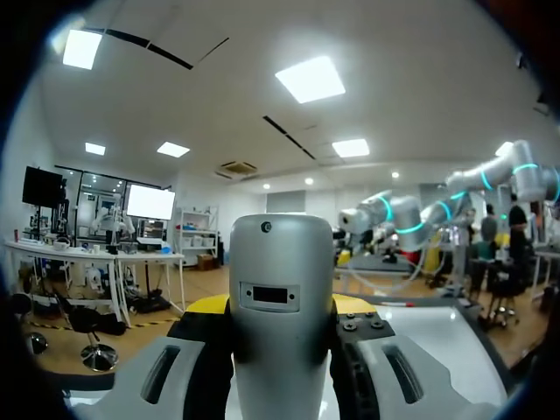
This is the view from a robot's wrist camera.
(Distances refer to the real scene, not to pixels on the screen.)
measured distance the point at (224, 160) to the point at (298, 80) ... 9.1 feet
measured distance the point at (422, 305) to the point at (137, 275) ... 13.5 feet
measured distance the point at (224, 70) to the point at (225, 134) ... 4.7 feet
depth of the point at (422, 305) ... 1.7 feet
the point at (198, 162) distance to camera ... 12.7 feet
